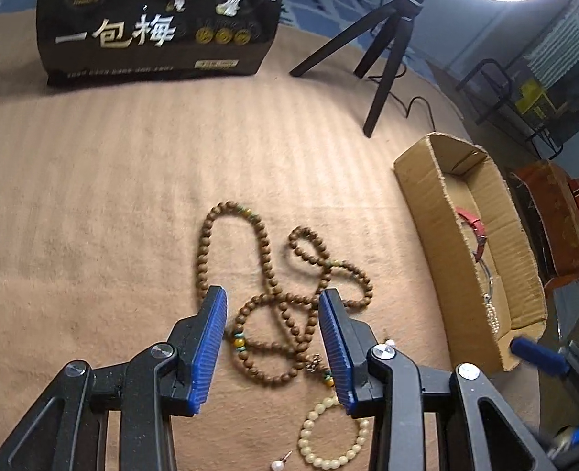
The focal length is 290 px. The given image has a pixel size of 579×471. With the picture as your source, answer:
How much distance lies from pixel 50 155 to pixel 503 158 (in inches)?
82.49

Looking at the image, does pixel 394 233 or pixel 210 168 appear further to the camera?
pixel 394 233

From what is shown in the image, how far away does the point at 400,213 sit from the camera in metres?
0.30

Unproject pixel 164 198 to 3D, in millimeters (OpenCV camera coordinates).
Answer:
(-93, -27, 204)

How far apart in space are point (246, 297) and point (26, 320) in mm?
158

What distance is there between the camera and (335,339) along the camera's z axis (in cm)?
9.2

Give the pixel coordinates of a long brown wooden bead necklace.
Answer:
[267, 253]

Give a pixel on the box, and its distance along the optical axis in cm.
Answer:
(432,225), 27.4 cm

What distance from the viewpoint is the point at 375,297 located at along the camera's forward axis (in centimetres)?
24.5

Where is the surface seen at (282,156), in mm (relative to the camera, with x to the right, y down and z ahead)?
(-6, -73, 266)

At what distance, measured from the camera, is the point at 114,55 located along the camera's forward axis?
193 mm

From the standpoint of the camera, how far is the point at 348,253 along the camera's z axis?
251mm

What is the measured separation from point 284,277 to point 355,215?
98mm

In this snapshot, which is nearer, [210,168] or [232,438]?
[232,438]

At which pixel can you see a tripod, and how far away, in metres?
(391, 61), 0.282 metres

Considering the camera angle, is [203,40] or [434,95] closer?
[203,40]

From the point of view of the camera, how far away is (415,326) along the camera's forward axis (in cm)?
25.1

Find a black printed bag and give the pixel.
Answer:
[159, 9]

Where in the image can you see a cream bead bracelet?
(329, 463)

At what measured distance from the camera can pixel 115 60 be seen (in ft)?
0.65

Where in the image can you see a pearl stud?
(278, 467)

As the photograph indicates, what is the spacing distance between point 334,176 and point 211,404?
0.23m

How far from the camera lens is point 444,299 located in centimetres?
26.6
